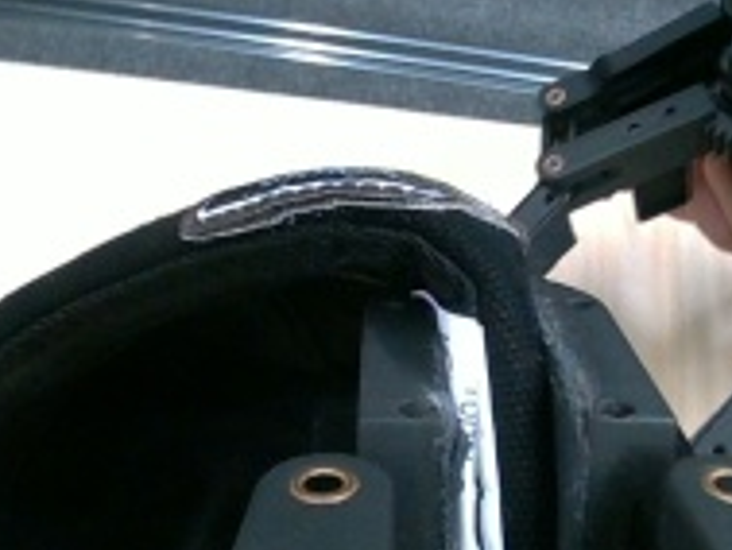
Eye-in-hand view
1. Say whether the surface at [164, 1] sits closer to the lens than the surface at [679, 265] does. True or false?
false
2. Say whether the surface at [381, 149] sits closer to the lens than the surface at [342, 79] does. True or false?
true
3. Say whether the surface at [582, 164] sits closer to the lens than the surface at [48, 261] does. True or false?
true
